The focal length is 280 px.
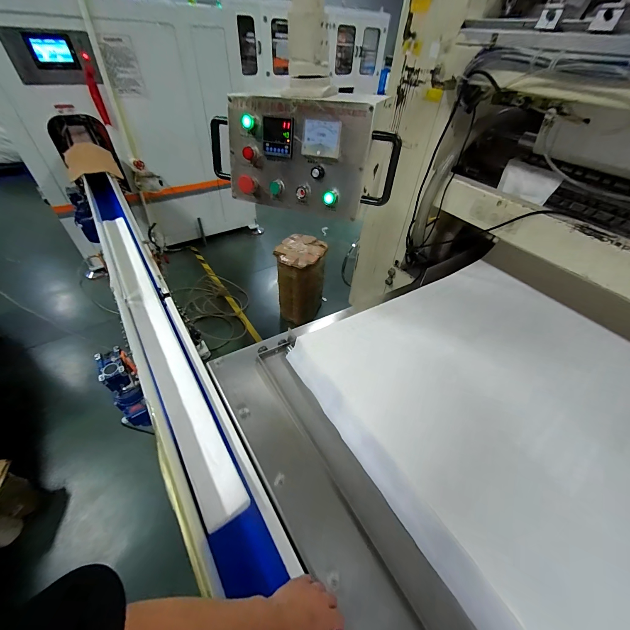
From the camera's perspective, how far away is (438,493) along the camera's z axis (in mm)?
806

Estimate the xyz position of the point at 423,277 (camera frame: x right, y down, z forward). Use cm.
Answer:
(48.9, -17.0, 126.0)

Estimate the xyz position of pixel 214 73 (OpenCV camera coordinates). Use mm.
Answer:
(-699, -1685, 1943)

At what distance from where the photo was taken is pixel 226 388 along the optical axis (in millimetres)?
775

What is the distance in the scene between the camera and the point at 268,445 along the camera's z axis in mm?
685

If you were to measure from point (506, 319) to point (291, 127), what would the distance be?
952 mm

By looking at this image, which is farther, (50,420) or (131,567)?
(50,420)

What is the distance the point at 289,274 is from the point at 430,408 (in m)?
1.146

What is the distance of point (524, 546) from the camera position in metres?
0.676

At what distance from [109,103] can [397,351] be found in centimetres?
220.1

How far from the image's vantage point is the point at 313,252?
172.3cm

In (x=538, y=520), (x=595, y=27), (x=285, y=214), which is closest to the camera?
(x=595, y=27)

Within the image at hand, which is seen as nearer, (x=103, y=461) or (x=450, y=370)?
(x=450, y=370)

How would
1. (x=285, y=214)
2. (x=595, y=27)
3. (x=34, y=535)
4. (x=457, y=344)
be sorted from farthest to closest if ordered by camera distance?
(x=285, y=214) > (x=34, y=535) > (x=457, y=344) > (x=595, y=27)

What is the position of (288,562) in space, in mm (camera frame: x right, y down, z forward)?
(-50, 463, 521)

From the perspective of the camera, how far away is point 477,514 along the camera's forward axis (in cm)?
75.2

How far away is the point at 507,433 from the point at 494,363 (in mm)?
230

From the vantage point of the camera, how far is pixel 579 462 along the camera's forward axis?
2.190 ft

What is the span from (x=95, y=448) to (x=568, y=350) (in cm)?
195.3

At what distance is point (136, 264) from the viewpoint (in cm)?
106.1

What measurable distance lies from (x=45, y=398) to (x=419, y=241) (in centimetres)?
232.5

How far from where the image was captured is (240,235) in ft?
8.948

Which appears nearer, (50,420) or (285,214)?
(50,420)
